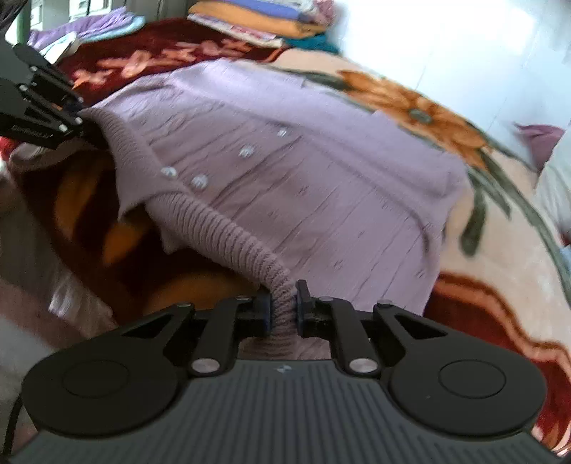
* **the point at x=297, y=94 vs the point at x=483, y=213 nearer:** The point at x=483, y=213.
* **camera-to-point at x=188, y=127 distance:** 28.0 cm.
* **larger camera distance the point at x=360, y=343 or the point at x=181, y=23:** The point at x=181, y=23.
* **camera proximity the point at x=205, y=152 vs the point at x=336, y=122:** The point at x=205, y=152.
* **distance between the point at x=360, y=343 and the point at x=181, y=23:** 98.8 cm.
